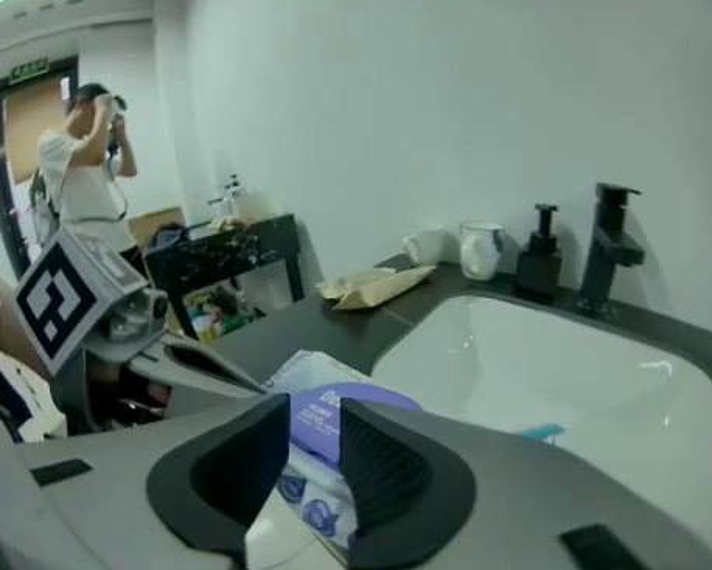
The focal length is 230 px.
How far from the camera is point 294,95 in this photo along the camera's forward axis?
57.1 centimetres

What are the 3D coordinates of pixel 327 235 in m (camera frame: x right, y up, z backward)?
(-0.088, 0.155, -0.714)

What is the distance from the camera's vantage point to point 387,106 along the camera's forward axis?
1.422 ft

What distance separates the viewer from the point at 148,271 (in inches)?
18.81

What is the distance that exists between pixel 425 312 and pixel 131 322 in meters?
0.333

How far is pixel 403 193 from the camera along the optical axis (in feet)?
1.643

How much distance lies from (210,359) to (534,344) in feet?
1.400

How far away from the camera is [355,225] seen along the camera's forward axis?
62.9 centimetres

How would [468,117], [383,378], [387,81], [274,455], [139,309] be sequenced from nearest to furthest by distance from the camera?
[274,455] → [139,309] → [383,378] → [468,117] → [387,81]

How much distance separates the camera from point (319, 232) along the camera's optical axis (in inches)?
28.83

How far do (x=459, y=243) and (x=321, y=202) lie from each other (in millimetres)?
415

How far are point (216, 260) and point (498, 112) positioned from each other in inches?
29.38

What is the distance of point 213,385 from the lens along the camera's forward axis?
0.442ft

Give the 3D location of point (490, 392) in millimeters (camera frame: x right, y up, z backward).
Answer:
(178, -138, -277)

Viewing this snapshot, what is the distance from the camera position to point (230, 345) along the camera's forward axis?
280 millimetres

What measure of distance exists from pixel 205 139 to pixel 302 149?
0.963m

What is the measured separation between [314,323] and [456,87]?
476mm

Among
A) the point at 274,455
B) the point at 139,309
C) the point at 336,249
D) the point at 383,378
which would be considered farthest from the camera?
the point at 336,249

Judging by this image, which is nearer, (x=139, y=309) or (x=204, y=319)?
(x=139, y=309)

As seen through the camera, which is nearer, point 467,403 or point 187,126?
point 467,403

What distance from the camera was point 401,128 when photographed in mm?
438

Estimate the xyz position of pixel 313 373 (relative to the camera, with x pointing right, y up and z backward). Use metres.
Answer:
(-0.038, -0.081, -0.203)

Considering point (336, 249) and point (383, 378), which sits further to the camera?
point (336, 249)
